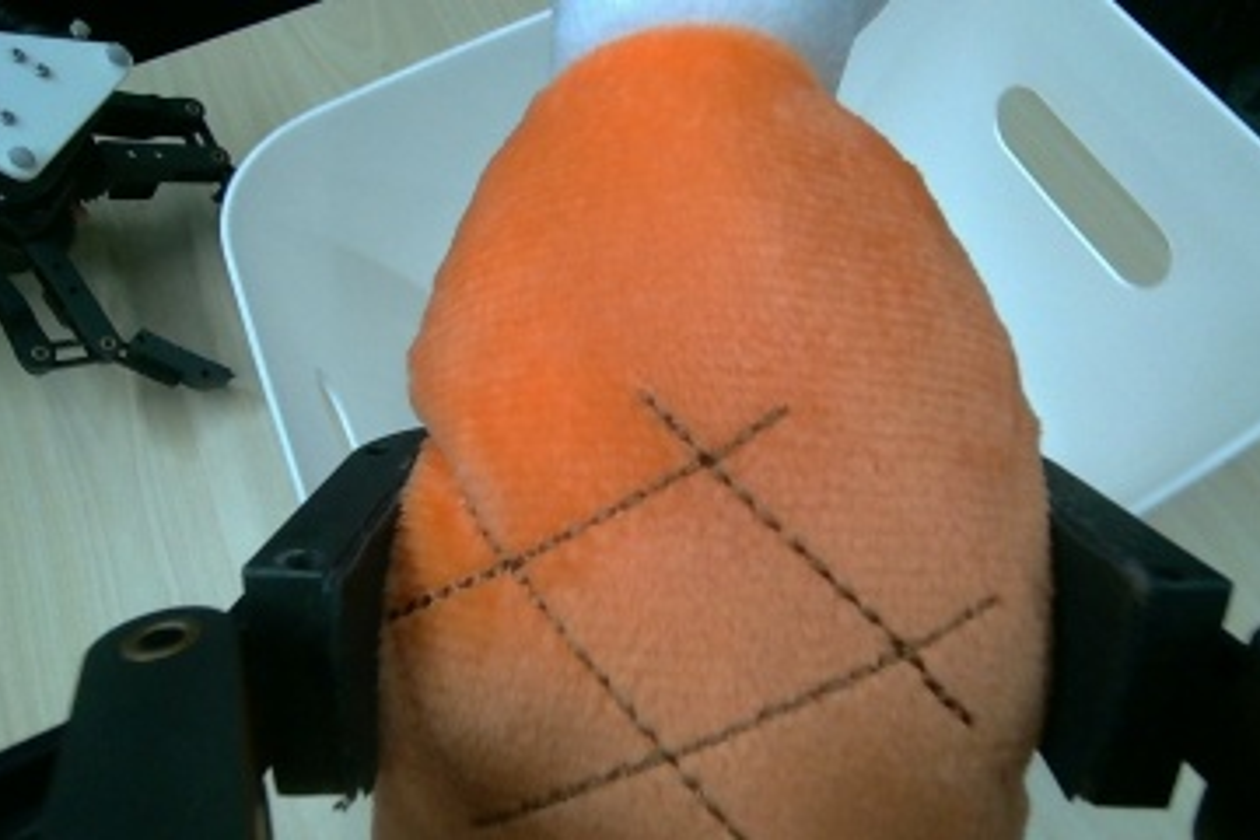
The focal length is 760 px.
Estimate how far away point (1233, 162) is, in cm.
20.1
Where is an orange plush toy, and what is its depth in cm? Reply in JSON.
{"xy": [712, 435], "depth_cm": 6.2}
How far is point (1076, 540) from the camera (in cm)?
7.1
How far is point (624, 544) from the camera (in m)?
0.06
